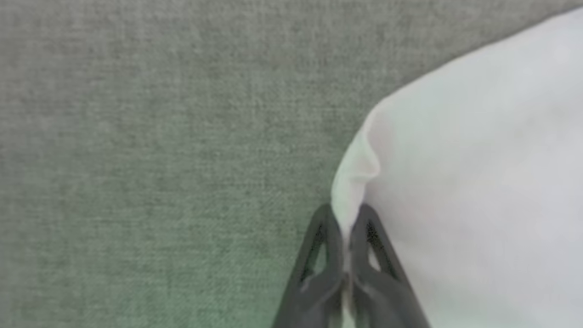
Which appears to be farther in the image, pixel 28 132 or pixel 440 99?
pixel 28 132

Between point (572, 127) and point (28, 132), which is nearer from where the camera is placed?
point (572, 127)

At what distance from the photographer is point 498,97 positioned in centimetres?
8.2

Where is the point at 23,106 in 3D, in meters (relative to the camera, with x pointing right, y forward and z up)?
(-0.063, 0.106, 0.014)

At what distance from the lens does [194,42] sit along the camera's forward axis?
9.7cm

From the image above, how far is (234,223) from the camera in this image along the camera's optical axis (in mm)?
100

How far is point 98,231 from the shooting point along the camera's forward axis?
0.106 metres

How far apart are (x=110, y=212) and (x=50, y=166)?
1.8cm

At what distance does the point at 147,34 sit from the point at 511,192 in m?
0.088

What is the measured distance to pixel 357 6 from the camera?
8.9cm

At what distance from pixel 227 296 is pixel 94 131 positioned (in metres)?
0.050

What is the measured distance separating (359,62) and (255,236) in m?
0.046

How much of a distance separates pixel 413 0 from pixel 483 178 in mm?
42

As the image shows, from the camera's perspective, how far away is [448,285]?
0.091 metres

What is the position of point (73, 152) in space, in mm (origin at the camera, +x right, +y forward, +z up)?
(-51, 105, 3)

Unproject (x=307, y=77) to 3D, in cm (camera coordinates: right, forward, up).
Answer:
(0.4, 9.3, 1.9)

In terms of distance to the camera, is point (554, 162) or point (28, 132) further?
point (28, 132)

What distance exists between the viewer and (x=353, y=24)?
9.0 cm

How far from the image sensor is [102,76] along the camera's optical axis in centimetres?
10.2

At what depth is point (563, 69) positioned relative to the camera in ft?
0.259

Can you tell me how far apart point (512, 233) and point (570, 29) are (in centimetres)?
4.5
